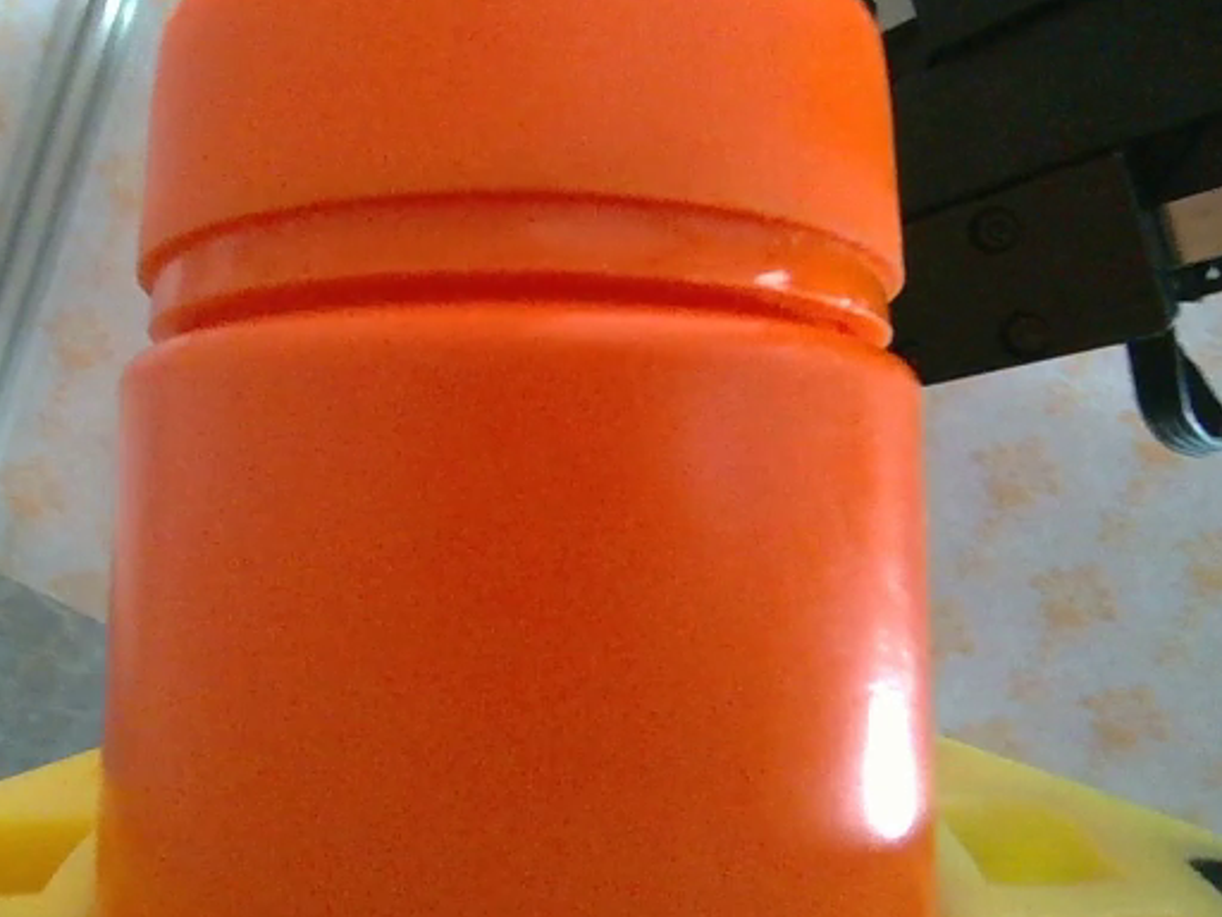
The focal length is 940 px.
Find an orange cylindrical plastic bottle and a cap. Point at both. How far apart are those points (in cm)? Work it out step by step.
Orange cylindrical plastic bottle: at (516, 605), depth ≈ 4.9 cm
Cap: at (473, 44), depth ≈ 5.2 cm
Gap in the image plane ≈ 3.0 cm
Depth gap = 5.2 − 4.9 = 0.3 cm
Total distance = √(gap in the image plane² + depth gap²) = √(3.0² + 0.3²) = 3.0 cm
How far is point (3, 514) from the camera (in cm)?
71.7
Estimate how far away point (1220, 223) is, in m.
0.120
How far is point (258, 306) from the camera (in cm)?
5.6
